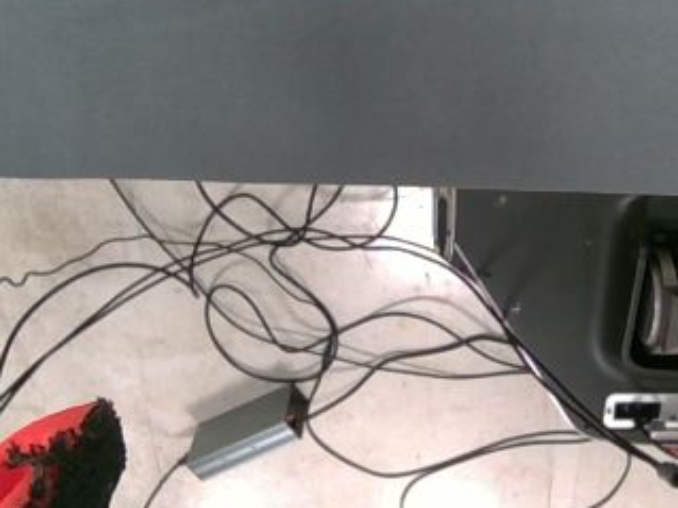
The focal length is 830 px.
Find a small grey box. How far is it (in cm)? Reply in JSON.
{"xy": [230, 438], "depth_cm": 139.9}
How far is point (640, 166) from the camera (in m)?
0.26
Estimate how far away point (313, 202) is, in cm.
124.7
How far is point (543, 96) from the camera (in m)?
0.25
